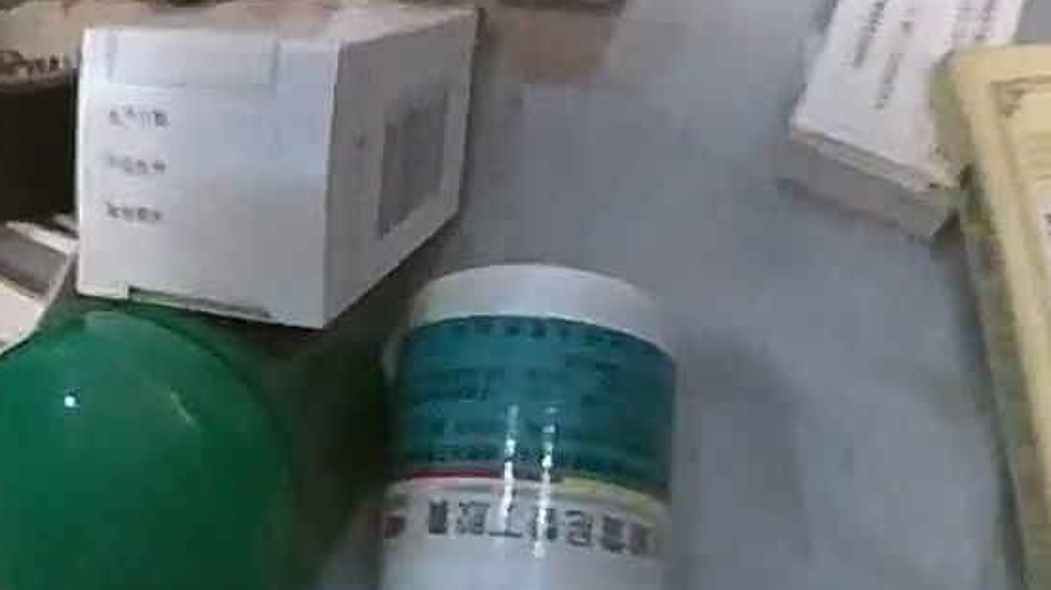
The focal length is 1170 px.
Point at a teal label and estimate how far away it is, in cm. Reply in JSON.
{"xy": [532, 391], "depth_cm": 12.7}
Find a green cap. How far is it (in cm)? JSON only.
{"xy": [128, 486], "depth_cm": 10.9}
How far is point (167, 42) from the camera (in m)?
0.11
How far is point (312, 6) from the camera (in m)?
0.14
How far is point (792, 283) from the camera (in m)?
0.16
